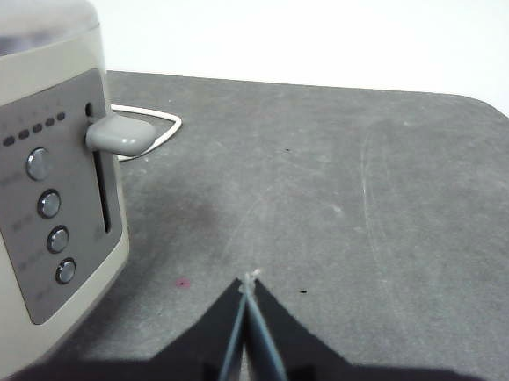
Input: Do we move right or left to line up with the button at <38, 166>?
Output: Left
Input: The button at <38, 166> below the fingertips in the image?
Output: No
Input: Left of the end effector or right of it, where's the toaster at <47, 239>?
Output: Left
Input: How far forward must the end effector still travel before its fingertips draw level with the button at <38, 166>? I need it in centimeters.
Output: About 5.1 cm
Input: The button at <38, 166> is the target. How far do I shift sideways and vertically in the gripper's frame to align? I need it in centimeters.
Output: Left: 9.2 cm, up: 2.8 cm
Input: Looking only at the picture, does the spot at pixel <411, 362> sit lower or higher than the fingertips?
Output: Lower
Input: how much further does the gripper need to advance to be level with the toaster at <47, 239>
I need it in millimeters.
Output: About 54 mm
